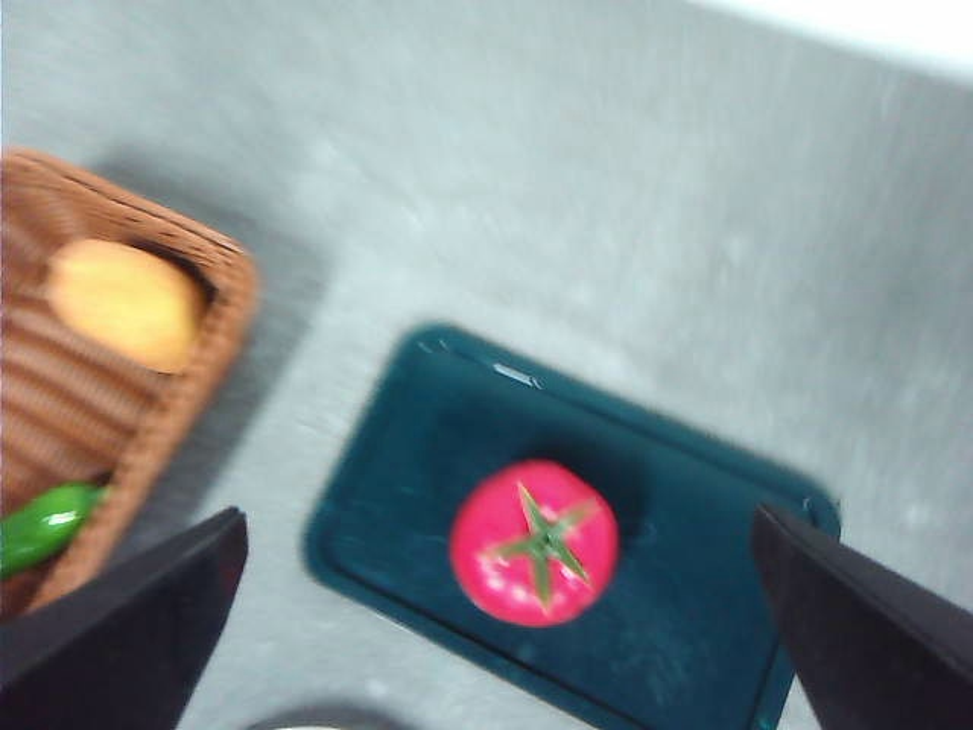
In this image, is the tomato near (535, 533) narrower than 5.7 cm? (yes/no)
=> No.
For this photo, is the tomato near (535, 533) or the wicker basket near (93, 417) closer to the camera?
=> The tomato.
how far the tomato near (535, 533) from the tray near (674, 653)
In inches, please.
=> 4.5 in.
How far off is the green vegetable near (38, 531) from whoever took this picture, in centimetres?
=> 35.3 cm.
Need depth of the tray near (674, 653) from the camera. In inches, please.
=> 14.1 in.
